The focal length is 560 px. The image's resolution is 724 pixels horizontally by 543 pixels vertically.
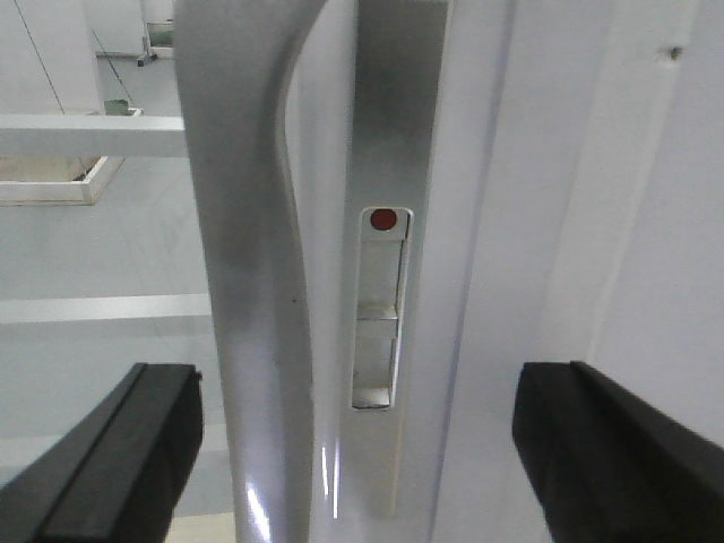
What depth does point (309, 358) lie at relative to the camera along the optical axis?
20.7 centimetres

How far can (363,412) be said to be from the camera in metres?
0.247

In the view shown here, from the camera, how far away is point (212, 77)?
0.147 m

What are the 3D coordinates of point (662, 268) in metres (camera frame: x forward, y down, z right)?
(0.260, 0.008, 0.138)

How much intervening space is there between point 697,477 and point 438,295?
0.542 feet

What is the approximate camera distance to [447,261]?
0.756 feet

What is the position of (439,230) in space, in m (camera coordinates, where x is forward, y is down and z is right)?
(0.223, -0.008, 0.031)

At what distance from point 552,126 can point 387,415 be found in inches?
5.50

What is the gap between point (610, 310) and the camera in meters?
0.262

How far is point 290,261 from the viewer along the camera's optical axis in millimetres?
182

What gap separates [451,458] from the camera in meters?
0.272

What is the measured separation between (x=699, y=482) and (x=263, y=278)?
13.7 cm

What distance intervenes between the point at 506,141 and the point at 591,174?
0.146 feet

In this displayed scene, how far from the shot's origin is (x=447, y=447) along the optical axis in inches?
10.60

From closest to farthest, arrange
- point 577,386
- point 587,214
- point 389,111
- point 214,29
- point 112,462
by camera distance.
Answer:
point 112,462, point 577,386, point 214,29, point 389,111, point 587,214

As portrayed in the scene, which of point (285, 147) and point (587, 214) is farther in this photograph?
point (587, 214)

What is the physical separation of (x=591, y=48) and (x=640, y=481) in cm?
17.8

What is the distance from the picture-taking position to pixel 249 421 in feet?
0.705

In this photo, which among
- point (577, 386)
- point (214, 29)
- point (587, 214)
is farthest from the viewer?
point (587, 214)

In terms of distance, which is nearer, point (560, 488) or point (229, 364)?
point (560, 488)

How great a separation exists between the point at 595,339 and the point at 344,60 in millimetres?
177

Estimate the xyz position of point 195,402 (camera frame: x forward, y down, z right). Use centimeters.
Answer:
(11.0, 2.9, -3.2)
